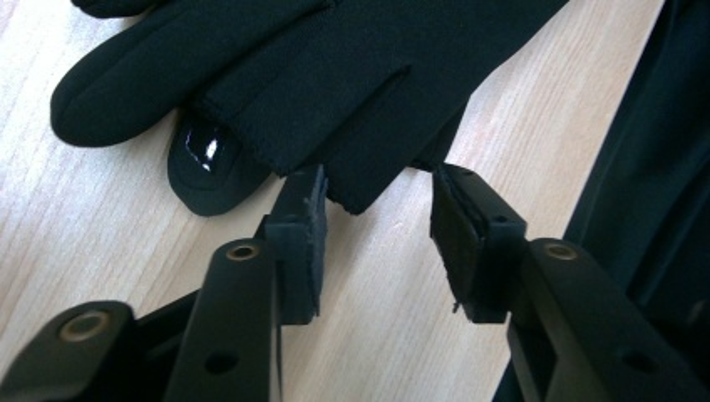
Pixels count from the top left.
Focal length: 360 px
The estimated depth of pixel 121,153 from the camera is 0.112 m.
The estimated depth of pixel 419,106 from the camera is 0.122 m.
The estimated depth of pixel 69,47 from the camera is 0.107 m.
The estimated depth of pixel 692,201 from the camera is 0.189 m.
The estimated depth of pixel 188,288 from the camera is 0.120 m.
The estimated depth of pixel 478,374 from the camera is 0.152 m.
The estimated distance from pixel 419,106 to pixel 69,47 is 0.109 m.
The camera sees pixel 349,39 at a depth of 0.113 m.
